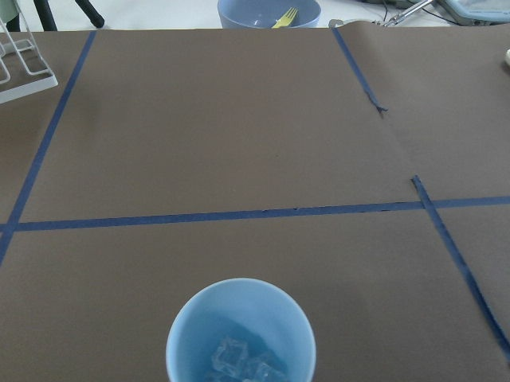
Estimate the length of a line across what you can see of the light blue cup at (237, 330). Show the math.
Real size ≈ 7.6 cm
Endpoints: (170, 330), (311, 330)
Apparent size = 311 - 170 = 141 px
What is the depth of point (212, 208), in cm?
36.1
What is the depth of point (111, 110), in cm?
46.0
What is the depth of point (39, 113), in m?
0.452
